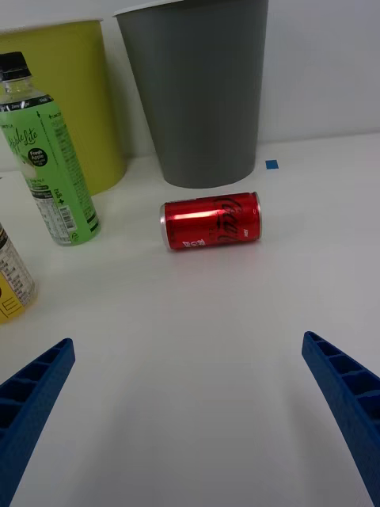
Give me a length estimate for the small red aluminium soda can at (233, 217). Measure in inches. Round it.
4 in

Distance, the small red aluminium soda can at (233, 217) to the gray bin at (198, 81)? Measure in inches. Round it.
7 in

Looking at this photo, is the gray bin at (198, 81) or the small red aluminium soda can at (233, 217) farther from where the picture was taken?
the gray bin

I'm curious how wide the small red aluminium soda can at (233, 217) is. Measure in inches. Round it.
2 in

